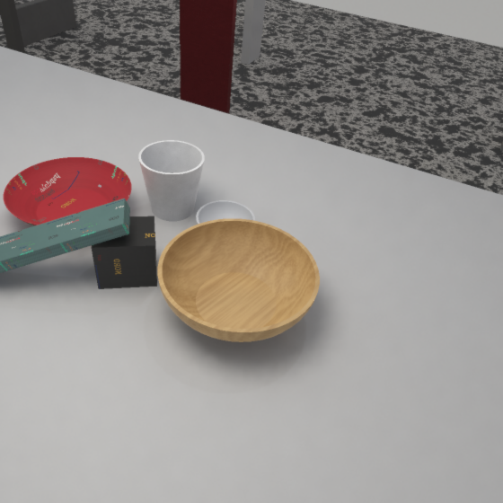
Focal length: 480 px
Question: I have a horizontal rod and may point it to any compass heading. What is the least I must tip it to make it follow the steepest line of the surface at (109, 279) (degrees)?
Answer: 90 deg

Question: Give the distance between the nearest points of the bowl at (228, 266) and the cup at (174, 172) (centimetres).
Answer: 7 cm

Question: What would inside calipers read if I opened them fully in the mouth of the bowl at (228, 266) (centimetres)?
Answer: 17 cm

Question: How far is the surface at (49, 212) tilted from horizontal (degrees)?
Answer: 0 deg

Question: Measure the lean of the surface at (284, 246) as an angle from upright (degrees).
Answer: 20 deg

